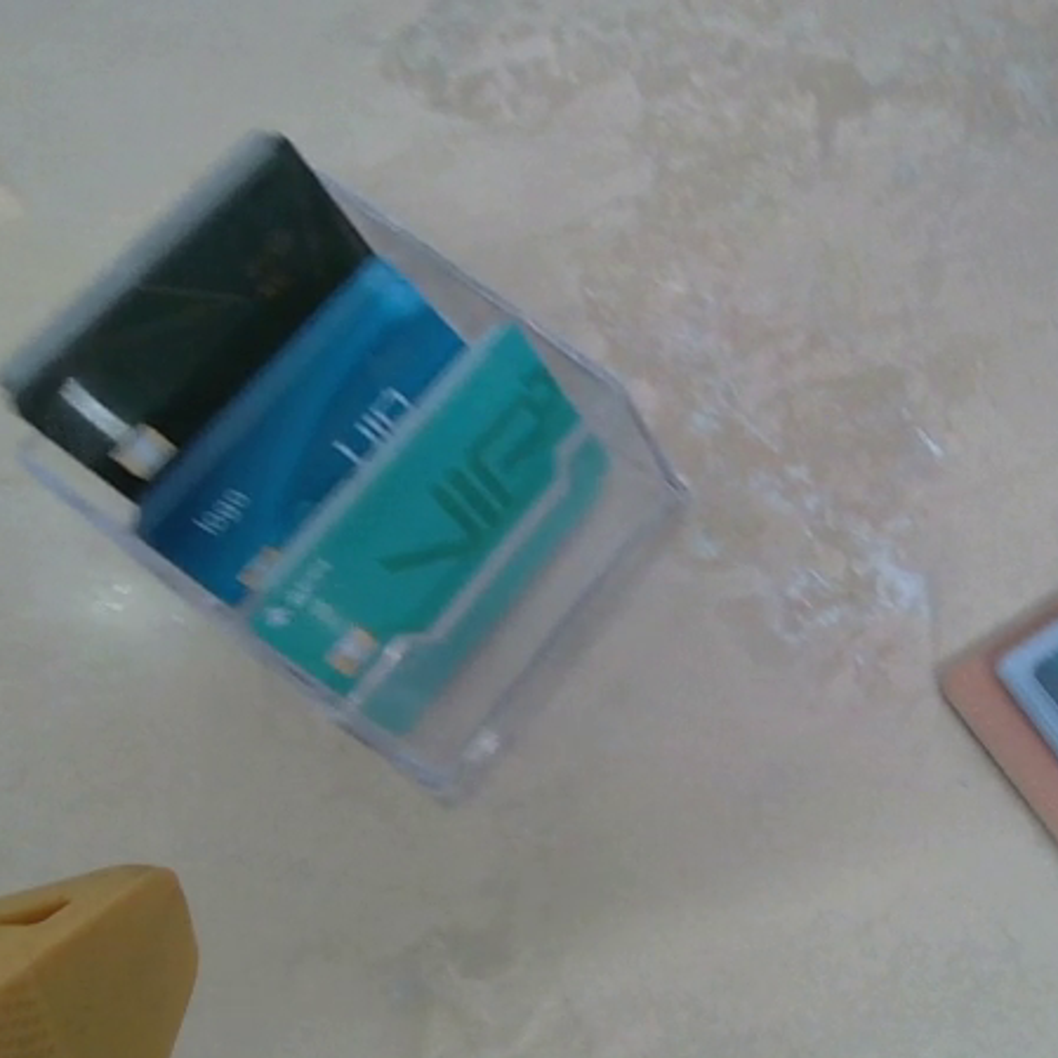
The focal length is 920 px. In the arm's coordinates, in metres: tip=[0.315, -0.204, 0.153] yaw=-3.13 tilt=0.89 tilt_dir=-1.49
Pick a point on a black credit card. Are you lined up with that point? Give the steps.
Black credit card: pixel (194, 307)
Where the gripper would land if it went straight down: (682, 947)
Error right in the image ≈ -0.111 m
Error up in the image ≈ 0.137 m
Image right, in the arm's axes = (cos(yaw), sin(yaw)) = (cos(-3.13), sin(-3.13)) = (-1.000, -0.012)
Image up, in the arm's axes = (-sin(yaw), cos(yaw)) = (0.012, -1.000)
Move = error right · image right + error up · image up = -0.111 · (-1.000, -0.012) + 0.137 · (0.012, -1.000) = (0.113, -0.136) m
Target = tip + move = (0.315, -0.204) + (0.113, -0.136) = (0.428, -0.340) m
Length of the move = √(0.113² + (-0.136)²) = 0.177 m
Lined up (within 0.02 m)? 0.177 ≥ 0.02, so no
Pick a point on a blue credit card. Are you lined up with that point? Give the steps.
Blue credit card: pixel (361, 364)
Where the gripper would land if it went straight down: (682, 947)
Error right in the image ≈ -0.074 m
Error up in the image ≈ 0.128 m
Image right, in the arm's axes = (cos(yaw), sin(yaw)) = (cos(-3.13), sin(-3.13)) = (-1.000, -0.012)
Image up, in the arm's axes = (-sin(yaw), cos(yaw)) = (0.012, -1.000)
Move = error right · image right + error up · image up = -0.074 · (-1.000, -0.012) + 0.128 · (0.012, -1.000) = (0.076, -0.127) m
Target = tip + move = (0.315, -0.204) + (0.076, -0.127) = (0.391, -0.331) m
Length of the move = √(0.076² + (-0.127)²) = 0.148 m
Lined up (within 0.02 m)? 0.148 ≥ 0.02, so no
